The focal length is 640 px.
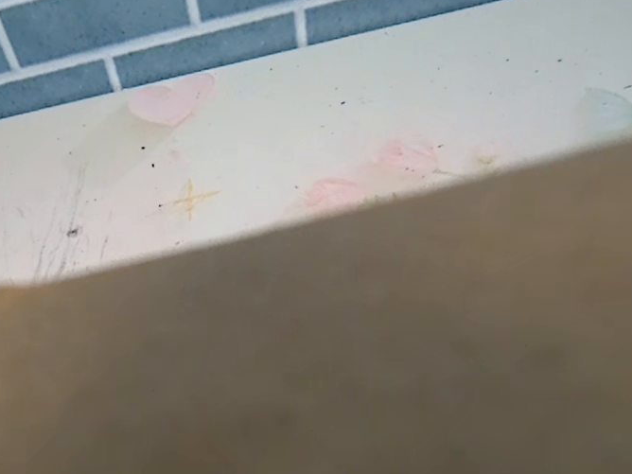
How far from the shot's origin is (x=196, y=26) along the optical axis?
0.443 metres

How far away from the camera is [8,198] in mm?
349

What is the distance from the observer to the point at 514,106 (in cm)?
34.3

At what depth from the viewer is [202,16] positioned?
1.440 feet

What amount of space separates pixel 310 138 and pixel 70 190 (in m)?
0.130

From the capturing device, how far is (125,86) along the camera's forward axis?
0.458 metres

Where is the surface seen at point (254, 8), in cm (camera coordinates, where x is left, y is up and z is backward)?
(4.4, 12.6, -44.0)

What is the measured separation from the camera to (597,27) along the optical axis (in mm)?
380

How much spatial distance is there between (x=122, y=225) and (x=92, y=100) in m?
0.130

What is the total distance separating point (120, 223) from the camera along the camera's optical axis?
0.318m

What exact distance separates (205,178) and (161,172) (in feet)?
0.091

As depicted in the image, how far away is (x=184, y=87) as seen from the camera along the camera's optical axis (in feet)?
1.328

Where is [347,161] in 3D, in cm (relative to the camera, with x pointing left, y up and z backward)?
(-1.1, 2.9, -33.0)

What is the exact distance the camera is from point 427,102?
355 mm

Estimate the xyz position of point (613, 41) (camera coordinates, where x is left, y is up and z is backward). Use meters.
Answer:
(-0.133, 0.078, -0.369)
